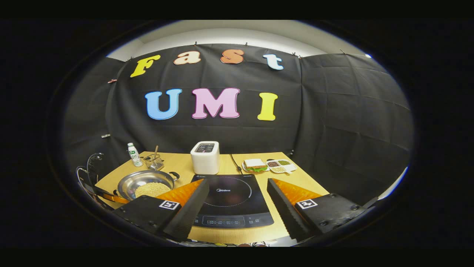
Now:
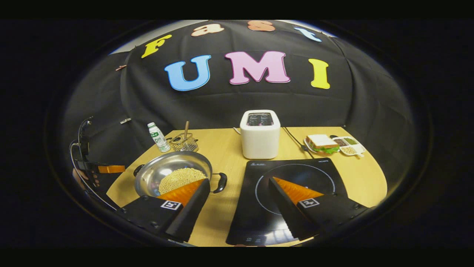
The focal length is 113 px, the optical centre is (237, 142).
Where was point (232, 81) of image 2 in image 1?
[193, 115]
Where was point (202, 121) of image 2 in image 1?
[167, 146]
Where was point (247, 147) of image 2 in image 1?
[196, 166]
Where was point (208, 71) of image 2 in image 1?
[177, 104]
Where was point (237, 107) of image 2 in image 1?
[195, 137]
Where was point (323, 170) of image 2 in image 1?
[245, 181]
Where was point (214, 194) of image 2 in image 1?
hidden
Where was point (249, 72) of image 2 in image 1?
[207, 109]
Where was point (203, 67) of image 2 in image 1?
[174, 100]
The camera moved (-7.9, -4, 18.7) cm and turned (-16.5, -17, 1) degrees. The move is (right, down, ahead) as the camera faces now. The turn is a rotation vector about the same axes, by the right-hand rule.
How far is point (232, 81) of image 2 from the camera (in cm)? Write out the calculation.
In image 1: (193, 115)
Lens distortion: too large to triangulate
Depth by eye ≈ 58.1 cm
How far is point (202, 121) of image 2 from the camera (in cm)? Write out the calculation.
In image 1: (167, 146)
Lens distortion: too large to triangulate
Depth by eye ≈ 79.7 cm
